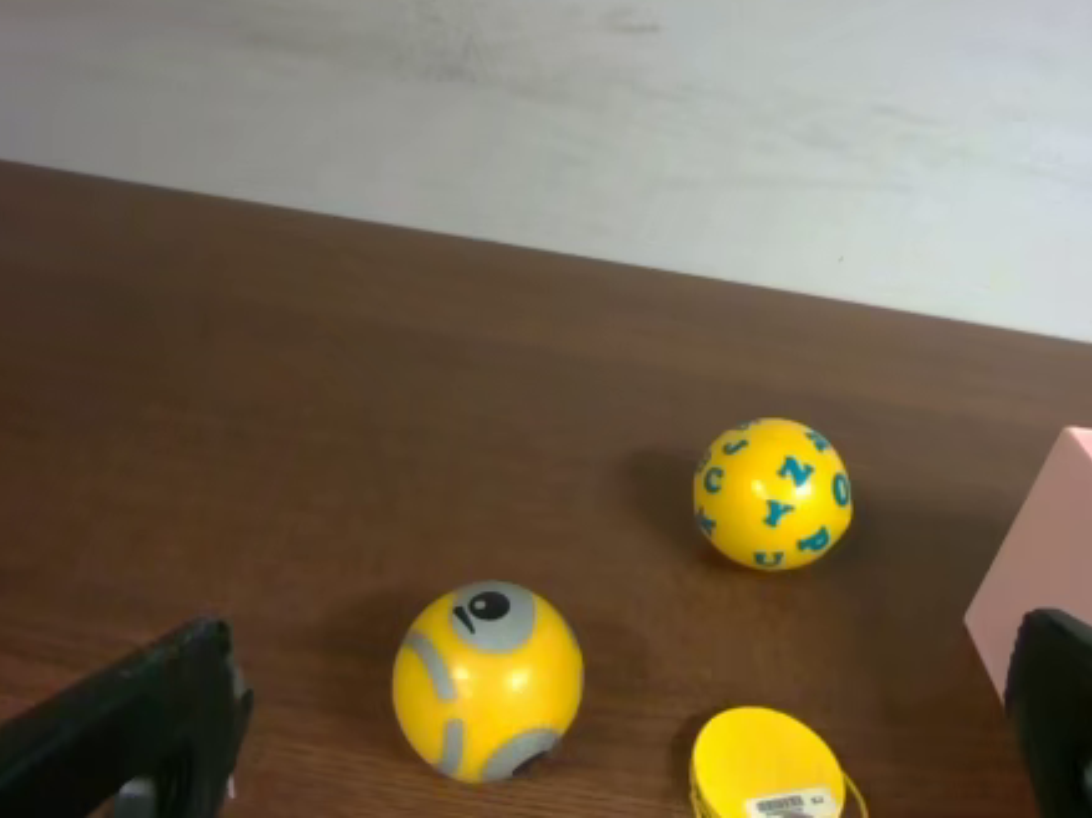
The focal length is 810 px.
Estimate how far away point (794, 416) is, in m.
0.469
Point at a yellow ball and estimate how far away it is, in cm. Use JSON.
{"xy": [491, 655], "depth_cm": 22.7}
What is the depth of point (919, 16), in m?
0.529
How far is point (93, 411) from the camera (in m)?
0.378
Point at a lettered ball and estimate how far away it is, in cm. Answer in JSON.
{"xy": [772, 491], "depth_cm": 31.9}
